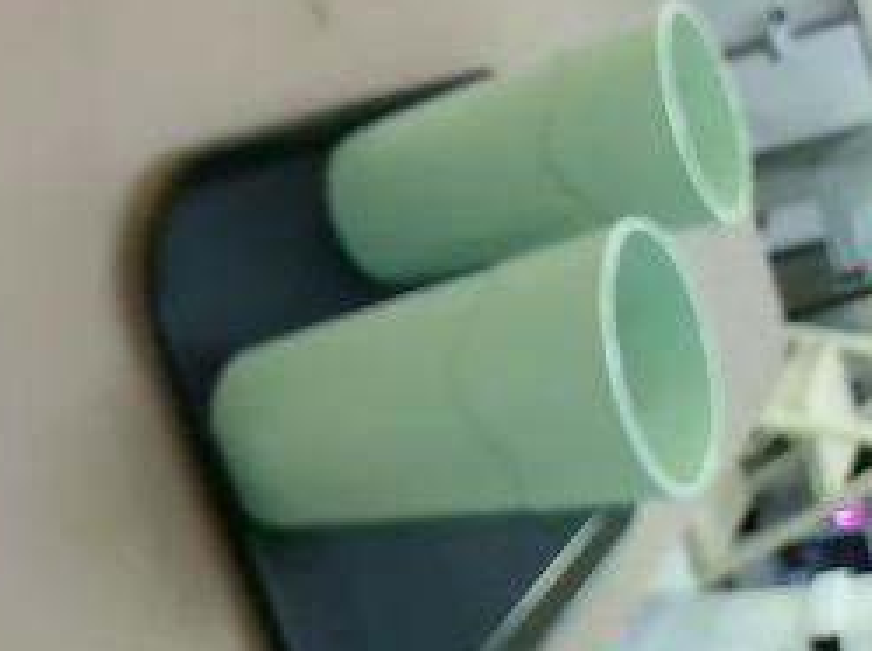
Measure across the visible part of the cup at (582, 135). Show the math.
Real size ≈ 17.2 cm
Opposite edges: (327, 183), (737, 106)
Apparent size = √((737 - 327)² + (183 - 106)²) = 417 px
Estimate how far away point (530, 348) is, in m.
0.37
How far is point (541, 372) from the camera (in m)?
0.37
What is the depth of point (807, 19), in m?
2.35
